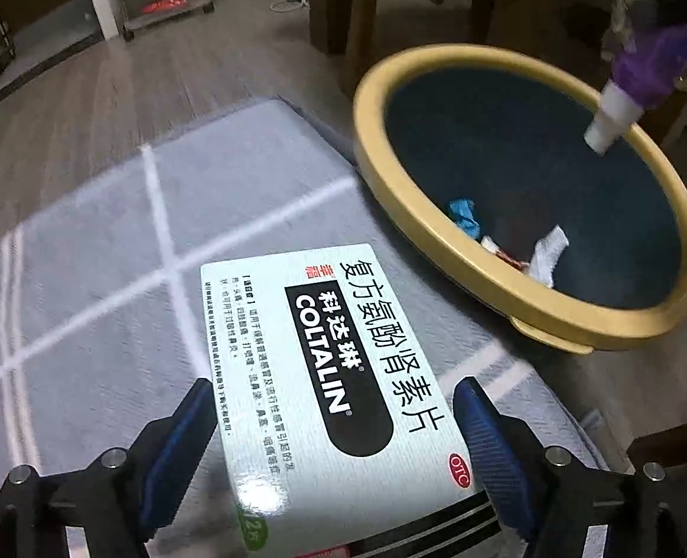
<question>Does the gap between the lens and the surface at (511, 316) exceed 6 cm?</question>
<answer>Yes</answer>
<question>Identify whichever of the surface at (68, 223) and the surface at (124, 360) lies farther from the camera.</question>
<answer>The surface at (68, 223)</answer>
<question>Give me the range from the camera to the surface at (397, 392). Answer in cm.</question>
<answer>11.0 cm</answer>
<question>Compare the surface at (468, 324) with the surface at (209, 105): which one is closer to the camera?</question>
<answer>The surface at (468, 324)</answer>
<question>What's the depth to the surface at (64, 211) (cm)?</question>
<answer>19.8 cm</answer>
